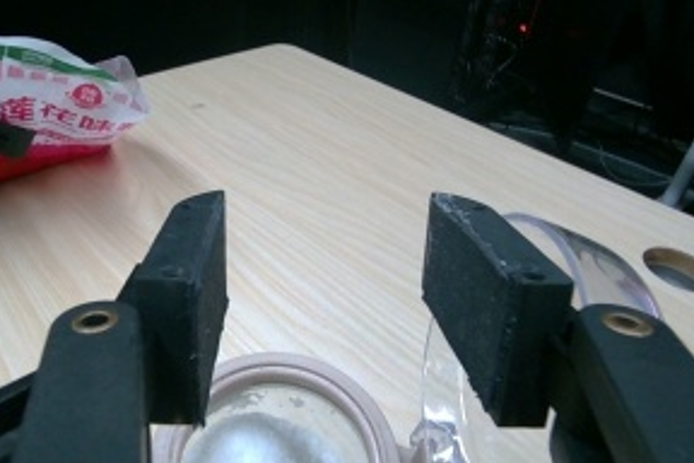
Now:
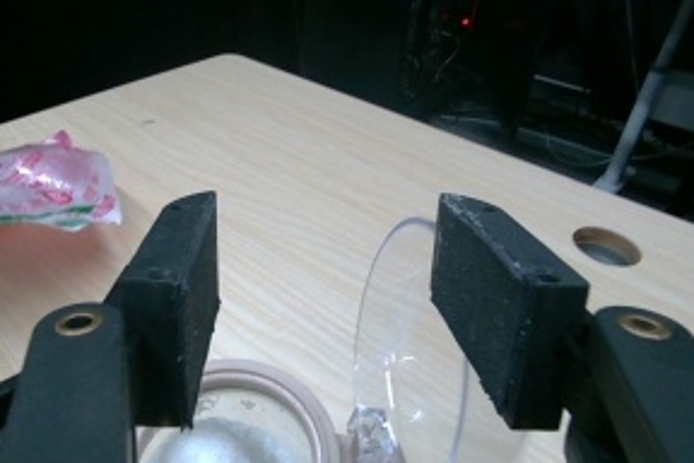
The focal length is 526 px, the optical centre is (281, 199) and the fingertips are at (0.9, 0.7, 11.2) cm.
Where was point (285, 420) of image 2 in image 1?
[337, 423]
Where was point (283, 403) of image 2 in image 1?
[336, 405]
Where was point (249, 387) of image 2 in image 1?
[300, 383]
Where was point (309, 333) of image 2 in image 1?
[356, 334]
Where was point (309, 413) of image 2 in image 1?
[367, 418]
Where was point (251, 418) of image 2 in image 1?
[298, 417]
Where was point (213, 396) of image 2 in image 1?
[261, 390]
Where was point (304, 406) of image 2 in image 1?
[362, 410]
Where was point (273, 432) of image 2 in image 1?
[321, 435]
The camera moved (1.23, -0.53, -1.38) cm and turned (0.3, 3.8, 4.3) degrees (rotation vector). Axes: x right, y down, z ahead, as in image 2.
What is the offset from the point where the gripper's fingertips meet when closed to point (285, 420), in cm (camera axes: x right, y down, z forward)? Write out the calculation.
Same point in image 1: (337, 423)
Lens distortion: small
With the camera's turn undone = (337, 423) rotated by (-0.3, -3.8, -4.3) degrees = (319, 421)
Shift in x = 319 - 285 = 34 px
Pixels from centre = 319 - 281 = 38 px
Depth = (focal length * move right - pixels from centre * move ahead) / shift = (526 * 1.23 - 38 * (-1.38)) / 34 = (646.98 - (-52.44)) / 34 = 699.42 / 34 = 20.6 cm
Right of the camera = (x - centre x) * depth / focal length = (285 - 281) * 20.6 / 526 = 0.2 cm
Down from the camera = (y - centre y) * depth / focal length = (420 - 199) * 20.6 / 526 = 8.7 cm
From the fingertips = (right, down, depth) - fingertips = (0.2, 8.7, 20.6) - (0.9, 0.7, 11.2) = (-0.7, 8.0, 9.4) cm
Would closing now pinch that exact spot? no
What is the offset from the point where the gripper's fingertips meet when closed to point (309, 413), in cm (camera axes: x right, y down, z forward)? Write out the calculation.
Same point in image 1: (367, 418)
Lens distortion: small
With the camera's turn undone = (367, 418) rotated by (-0.3, -3.8, -4.3) degrees = (348, 413)
Shift in x = 348 - 309 = 39 px
Pixels from centre = 348 - 281 = 67 px
Depth = (focal length * move right - pixels from centre * move ahead) / shift = (526 * 1.23 - 67 * (-1.38)) / 39 = (646.98 - (-92.46)) / 39 = 739.44 / 39 = 19.0 cm
Right of the camera = (x - centre x) * depth / focal length = (309 - 281) * 19.0 / 526 = 1.0 cm
Down from the camera = (y - centre y) * depth / focal length = (413 - 199) * 19.0 / 526 = 7.7 cm
From the fingertips = (right, down, depth) - fingertips = (1.0, 7.7, 19.0) - (0.9, 0.7, 11.2) = (0.1, 7.0, 7.8) cm
Would closing now pinch that exact spot? no
